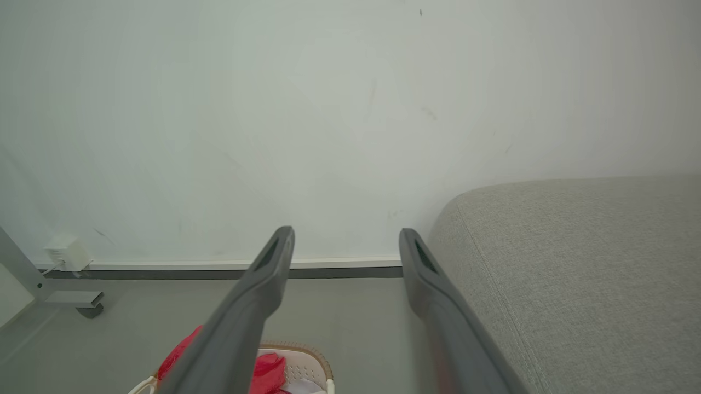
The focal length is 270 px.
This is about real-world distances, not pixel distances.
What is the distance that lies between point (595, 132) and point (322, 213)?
0.588 meters

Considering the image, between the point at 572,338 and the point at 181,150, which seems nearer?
the point at 572,338

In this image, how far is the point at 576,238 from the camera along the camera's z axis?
28.3cm

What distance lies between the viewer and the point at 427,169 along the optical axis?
568 millimetres

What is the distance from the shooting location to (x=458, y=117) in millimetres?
506

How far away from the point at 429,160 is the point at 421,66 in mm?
177

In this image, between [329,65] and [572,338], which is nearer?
[572,338]

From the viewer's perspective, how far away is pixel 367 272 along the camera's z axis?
736 mm

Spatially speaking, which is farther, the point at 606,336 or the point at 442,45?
the point at 442,45

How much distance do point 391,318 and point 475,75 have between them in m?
0.539

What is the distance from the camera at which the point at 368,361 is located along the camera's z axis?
21.74 inches

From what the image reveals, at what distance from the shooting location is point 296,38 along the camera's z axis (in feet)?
1.501

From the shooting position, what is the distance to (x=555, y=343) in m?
0.213

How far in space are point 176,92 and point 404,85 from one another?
17.71 inches

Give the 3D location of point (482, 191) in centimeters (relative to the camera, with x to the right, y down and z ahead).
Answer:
(21.7, -4.2, 43.1)

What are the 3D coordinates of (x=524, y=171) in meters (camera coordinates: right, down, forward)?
(0.369, -0.098, 0.550)

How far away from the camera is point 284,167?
0.593 meters
